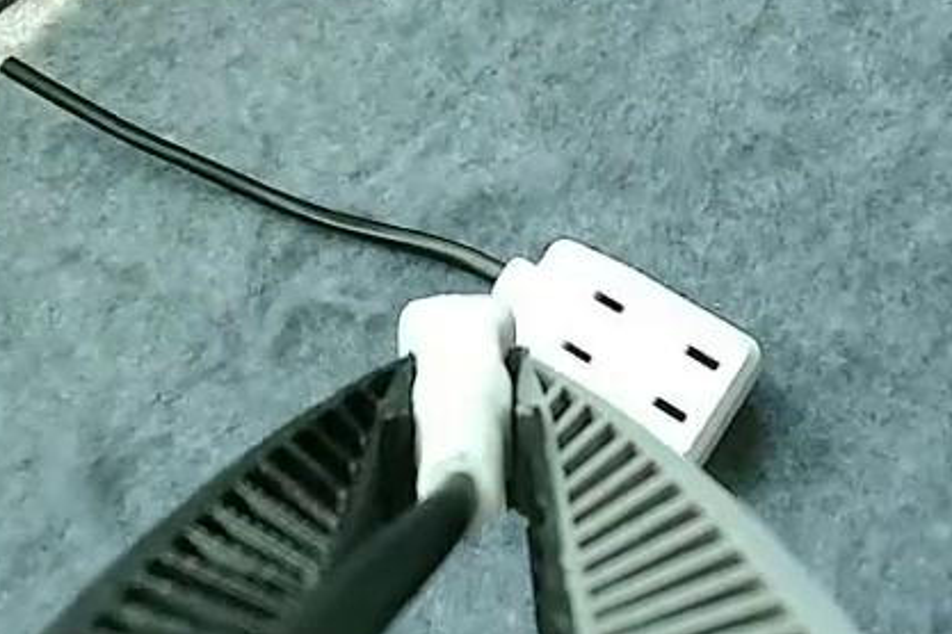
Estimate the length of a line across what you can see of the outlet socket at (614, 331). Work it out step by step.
Actual size ~ 5.6 cm
Opposite edges: (510, 265), (737, 409)
Size in pixels = sqrt((737 - 510)**2 + (409 - 265)**2) = 269 px
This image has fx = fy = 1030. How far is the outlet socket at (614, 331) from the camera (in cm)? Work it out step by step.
Distance = focal length * actual size / size in pixels = 1030 * 5.6 / 269 = 21.4 cm
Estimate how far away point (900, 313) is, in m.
0.22
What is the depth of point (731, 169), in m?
0.24
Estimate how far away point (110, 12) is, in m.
0.27
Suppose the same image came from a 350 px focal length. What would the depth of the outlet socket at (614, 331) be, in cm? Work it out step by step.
Distance = focal length * actual size / size in pixels = 350 * 5.6 / 269 = 7.3 cm
